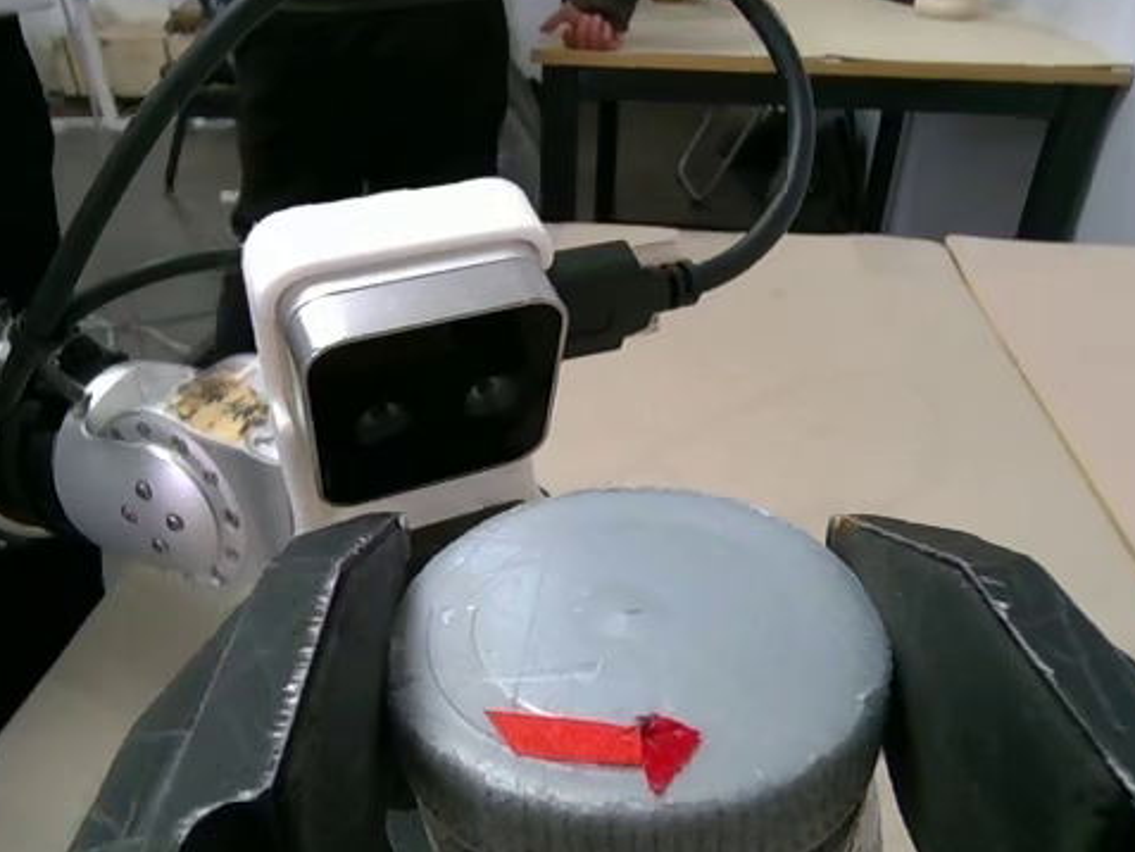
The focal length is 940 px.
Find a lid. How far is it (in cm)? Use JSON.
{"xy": [636, 672], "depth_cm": 8.1}
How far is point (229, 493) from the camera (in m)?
0.233
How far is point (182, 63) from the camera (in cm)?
16.6
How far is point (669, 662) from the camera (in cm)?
8.2
